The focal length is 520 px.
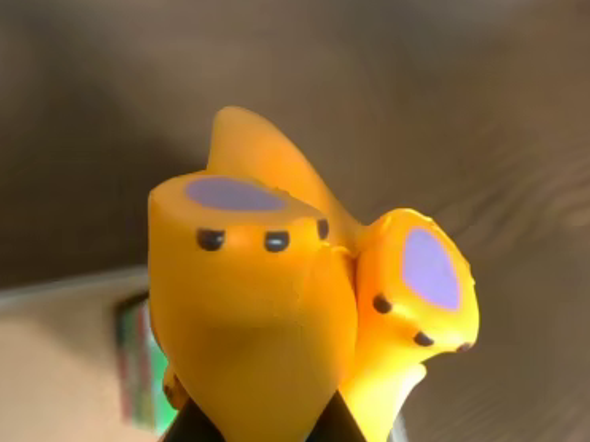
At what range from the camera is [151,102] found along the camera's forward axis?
0.320 m

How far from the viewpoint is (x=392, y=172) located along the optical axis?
1.360 feet

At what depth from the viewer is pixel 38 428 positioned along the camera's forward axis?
0.786 feet

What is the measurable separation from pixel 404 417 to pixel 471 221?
17.7 cm

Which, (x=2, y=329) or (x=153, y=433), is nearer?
(x=2, y=329)

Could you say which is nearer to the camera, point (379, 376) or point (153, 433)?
point (379, 376)

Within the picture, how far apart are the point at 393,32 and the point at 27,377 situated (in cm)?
39.5

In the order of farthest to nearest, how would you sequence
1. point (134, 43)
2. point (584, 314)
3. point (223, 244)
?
point (584, 314) > point (134, 43) > point (223, 244)

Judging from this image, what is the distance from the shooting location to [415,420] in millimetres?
363

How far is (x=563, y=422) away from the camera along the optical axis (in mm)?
442

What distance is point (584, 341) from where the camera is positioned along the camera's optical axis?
48.7 cm

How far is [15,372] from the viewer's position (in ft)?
0.788

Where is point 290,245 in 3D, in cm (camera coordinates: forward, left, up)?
(7.2, 0.1, -0.3)

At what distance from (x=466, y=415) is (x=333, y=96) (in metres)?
0.258

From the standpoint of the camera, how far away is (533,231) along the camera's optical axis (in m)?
0.491

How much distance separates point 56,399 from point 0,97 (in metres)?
0.165

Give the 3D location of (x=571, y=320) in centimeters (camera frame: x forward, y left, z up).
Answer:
(48.4, -24.8, -8.9)

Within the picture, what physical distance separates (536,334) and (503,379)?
0.061 metres

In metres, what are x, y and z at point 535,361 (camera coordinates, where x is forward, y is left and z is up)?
(0.443, -0.197, -0.116)

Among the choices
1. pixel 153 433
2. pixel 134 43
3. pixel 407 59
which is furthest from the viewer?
pixel 407 59

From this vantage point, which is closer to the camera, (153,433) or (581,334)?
(153,433)

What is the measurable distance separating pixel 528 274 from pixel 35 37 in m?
0.430

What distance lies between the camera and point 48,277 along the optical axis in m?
0.262
